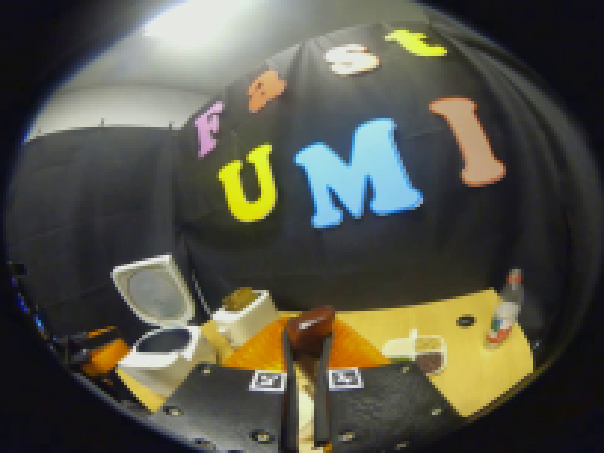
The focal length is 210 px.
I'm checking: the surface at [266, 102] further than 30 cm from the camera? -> yes
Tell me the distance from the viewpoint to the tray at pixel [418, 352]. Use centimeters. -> 32 cm
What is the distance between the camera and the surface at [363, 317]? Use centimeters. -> 57 cm
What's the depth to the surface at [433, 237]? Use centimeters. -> 46 cm
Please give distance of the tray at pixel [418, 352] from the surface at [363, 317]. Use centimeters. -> 26 cm
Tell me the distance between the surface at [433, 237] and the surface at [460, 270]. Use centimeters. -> 15 cm
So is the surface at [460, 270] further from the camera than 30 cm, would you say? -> yes
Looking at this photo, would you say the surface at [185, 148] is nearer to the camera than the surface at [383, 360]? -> no
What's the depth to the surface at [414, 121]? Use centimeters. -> 43 cm
